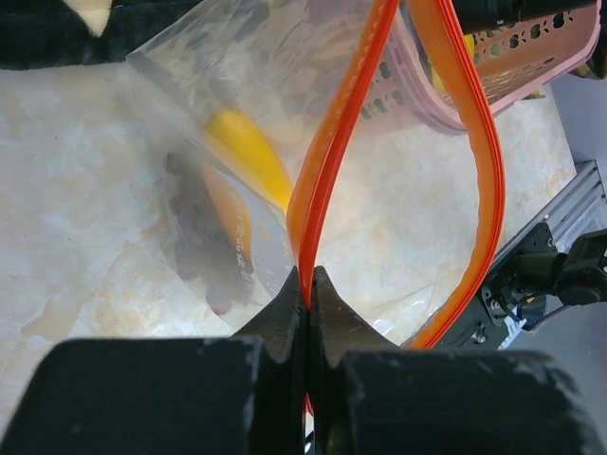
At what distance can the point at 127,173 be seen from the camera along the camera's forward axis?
1.029ft

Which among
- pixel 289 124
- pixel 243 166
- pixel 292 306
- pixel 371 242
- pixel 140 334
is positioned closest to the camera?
pixel 292 306

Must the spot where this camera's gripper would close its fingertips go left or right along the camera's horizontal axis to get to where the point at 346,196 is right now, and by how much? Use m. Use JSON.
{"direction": "right", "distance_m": 0.043}

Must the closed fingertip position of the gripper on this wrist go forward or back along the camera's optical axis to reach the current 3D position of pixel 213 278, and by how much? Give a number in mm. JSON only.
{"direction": "forward", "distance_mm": 199}

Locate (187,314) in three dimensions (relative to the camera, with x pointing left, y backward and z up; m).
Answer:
(0.110, -0.336, -0.078)

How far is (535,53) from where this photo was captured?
388 mm

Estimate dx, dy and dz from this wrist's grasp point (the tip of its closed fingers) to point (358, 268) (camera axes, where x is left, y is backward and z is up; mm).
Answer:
(-57, -281, -28)

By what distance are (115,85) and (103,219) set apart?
4.46 inches

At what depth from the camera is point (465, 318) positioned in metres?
0.511

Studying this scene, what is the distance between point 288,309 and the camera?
99mm

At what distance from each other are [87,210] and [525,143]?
24.49 inches

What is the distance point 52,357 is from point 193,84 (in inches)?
13.36

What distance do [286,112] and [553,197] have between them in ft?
1.704

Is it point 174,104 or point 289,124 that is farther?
point 289,124

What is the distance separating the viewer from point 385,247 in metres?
0.451

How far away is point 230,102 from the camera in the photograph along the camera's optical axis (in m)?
0.347

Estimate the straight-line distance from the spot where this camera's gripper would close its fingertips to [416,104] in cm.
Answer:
17.2

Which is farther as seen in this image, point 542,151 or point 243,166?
point 542,151

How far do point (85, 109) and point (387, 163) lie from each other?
31.9 cm

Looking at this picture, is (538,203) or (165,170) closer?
(165,170)

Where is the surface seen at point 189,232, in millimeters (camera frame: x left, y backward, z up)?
(109, -338, -4)

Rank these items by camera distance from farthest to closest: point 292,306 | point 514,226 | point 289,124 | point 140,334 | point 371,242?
1. point 514,226
2. point 371,242
3. point 289,124
4. point 140,334
5. point 292,306

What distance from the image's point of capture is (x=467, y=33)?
0.311m

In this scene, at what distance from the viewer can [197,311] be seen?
0.341 metres

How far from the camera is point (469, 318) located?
1.690 feet

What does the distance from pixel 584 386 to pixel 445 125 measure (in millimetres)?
679

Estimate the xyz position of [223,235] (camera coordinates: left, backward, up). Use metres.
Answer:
(0.081, -0.352, -0.007)
